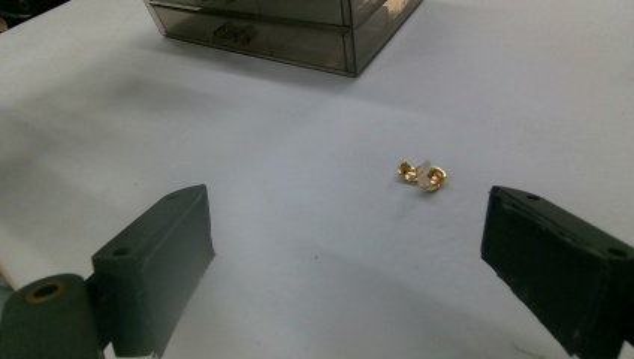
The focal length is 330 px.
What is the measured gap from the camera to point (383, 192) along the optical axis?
0.171 meters

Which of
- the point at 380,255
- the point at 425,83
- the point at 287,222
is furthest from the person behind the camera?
the point at 425,83

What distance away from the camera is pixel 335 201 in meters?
0.172

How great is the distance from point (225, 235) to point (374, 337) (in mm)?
89

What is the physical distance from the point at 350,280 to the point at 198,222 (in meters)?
0.083

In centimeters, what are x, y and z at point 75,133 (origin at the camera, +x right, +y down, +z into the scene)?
(-19.1, -3.6, 25.6)

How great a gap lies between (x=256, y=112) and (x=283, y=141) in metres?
0.039

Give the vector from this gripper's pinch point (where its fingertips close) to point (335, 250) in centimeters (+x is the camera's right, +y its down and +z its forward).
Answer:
(0.0, 2.7, 4.2)

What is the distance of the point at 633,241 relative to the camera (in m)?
0.134

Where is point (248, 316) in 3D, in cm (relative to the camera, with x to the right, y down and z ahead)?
(-3.0, 6.0, 14.2)

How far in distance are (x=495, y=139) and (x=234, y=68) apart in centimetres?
20.7

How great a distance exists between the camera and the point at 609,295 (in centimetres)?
6.1

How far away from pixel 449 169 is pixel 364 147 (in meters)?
0.049

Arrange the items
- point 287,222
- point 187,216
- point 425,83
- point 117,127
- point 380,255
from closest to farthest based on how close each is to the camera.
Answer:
1. point 187,216
2. point 380,255
3. point 287,222
4. point 425,83
5. point 117,127

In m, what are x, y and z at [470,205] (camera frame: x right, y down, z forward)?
(0.075, 0.013, 0.157)

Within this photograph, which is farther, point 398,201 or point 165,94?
point 165,94

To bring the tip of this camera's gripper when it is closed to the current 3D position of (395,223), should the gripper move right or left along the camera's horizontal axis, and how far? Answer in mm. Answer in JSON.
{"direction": "right", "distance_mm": 30}

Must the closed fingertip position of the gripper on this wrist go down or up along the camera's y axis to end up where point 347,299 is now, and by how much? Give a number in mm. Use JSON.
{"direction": "down", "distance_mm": 45}

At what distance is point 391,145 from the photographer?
0.190 meters

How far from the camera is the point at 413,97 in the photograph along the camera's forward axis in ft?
0.697

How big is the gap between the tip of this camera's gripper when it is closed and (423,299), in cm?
6.0

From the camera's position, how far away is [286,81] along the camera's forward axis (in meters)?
0.249

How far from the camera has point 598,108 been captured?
0.180 meters

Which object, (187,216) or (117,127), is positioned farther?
(117,127)

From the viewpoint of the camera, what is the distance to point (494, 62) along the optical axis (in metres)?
0.220

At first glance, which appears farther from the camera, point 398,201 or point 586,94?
point 586,94

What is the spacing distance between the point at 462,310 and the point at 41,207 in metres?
0.254
